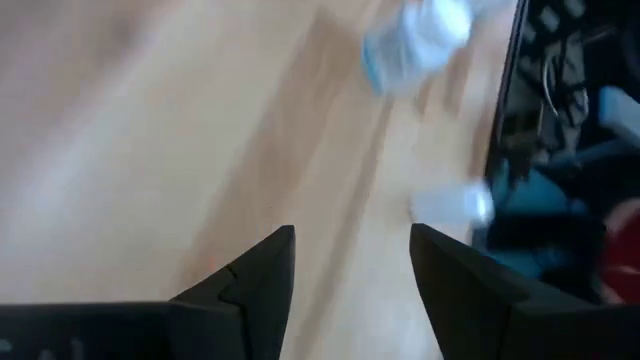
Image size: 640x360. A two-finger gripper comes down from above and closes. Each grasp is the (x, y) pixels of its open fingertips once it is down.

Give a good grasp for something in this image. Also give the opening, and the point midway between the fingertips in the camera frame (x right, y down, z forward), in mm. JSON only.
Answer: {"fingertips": [[444, 176], [453, 239]], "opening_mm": 52, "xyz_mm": [103, 20, 265]}

